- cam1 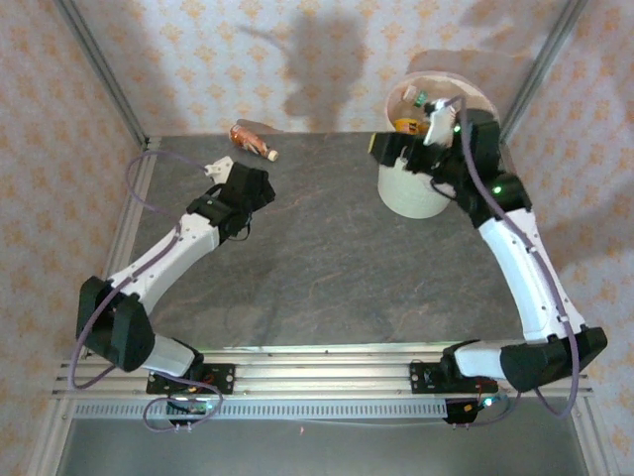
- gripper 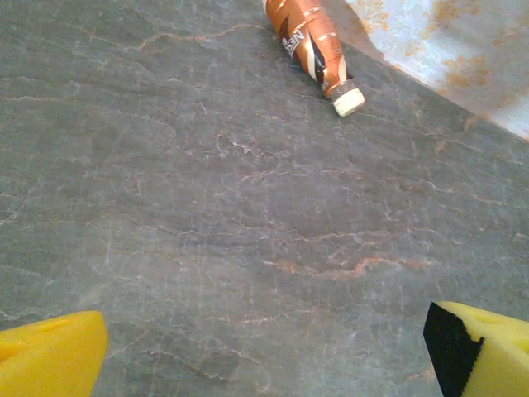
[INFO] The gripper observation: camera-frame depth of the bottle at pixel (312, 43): 35.0 centimeters
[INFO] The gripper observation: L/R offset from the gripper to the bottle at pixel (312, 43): 5.0 centimeters to the right
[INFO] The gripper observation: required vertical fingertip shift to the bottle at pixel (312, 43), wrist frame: 7.1 centimeters up
